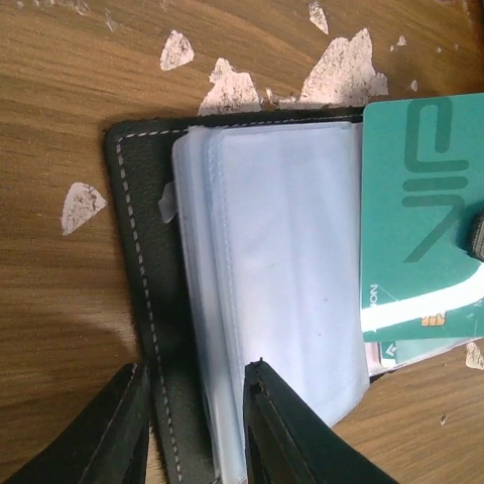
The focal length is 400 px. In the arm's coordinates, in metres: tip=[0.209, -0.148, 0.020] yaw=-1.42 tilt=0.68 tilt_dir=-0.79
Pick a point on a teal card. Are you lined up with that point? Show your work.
Teal card: at (440, 155)
Spot straight below the gripper: (172, 373)
Error right in the picture: about 0.089 m
Error up in the picture: about 0.060 m
Picture right, in the arm's axes = (cos(yaw), sin(yaw)) = (cos(-1.42), sin(-1.42)) = (0.150, -0.989)
Picture up, in the arm's axes = (-sin(yaw), cos(yaw)) = (0.989, 0.150)
Move = error right * picture right + error up * picture up = 0.089 * (0.150, -0.989) + 0.060 * (0.989, 0.150) = (0.073, -0.079) m
New position = tip + move = (0.209, -0.148) + (0.073, -0.079) = (0.282, -0.227) m
Length of the move = sqrt(0.073^2 + (-0.079)^2) = 0.108 m
Lined up (within 0.02 m)? 0.108 >= 0.02, so no
